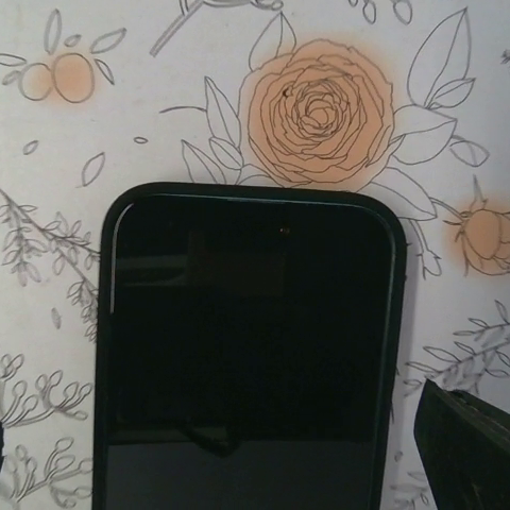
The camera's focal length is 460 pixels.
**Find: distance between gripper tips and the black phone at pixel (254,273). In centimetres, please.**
4.0 centimetres

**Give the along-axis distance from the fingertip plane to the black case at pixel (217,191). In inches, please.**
1.6 inches

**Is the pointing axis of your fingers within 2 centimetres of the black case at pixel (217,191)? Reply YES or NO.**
NO

